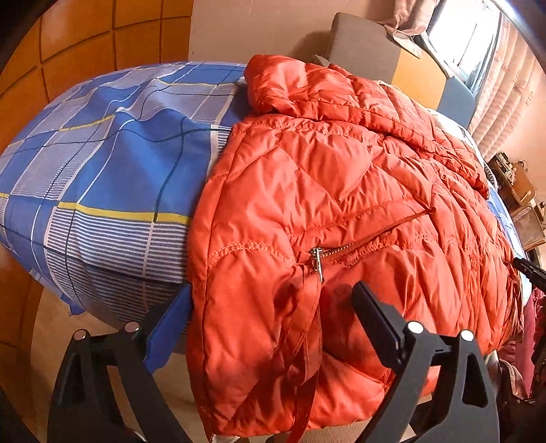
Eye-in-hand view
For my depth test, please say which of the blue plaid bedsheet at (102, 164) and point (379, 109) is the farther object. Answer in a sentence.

Between point (379, 109) and the blue plaid bedsheet at (102, 164), the one that lies farther from the camera is point (379, 109).

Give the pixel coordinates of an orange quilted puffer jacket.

(341, 191)

